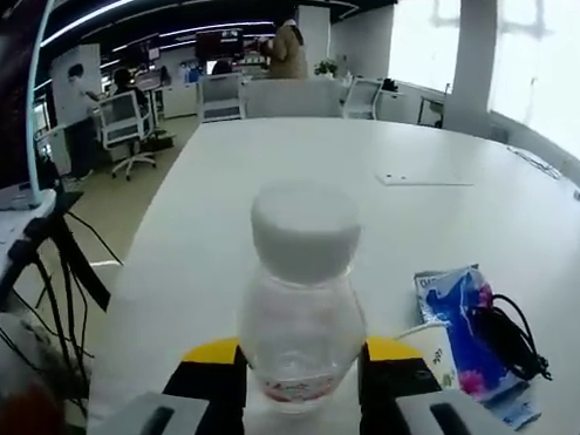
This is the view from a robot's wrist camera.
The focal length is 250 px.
**Question:** I'd like the distance from the camera to the point at <308, 218>.
**Answer:** 0.06 m

**Question:** Estimate depth: the point at <104, 196>.
**Answer:** 2.05 m

**Question:** Less than 0.5 m between the lens and the point at <437, 291>? Answer yes or no.
**Answer:** yes

